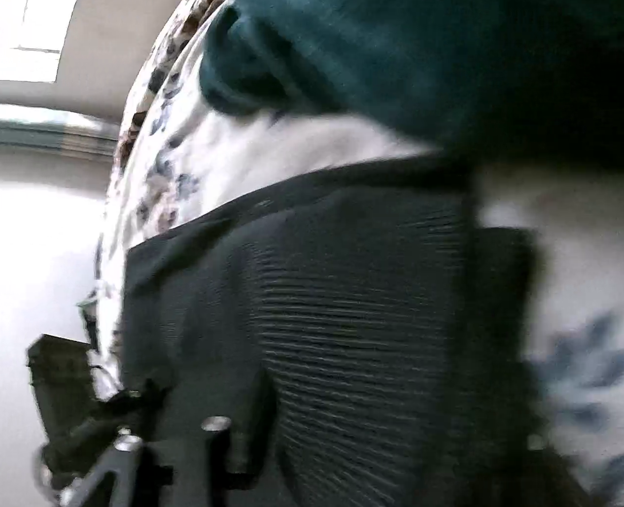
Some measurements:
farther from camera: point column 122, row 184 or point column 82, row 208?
point column 82, row 208
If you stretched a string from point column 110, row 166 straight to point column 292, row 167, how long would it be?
~1.8 meters
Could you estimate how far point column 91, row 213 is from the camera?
~1.6 meters
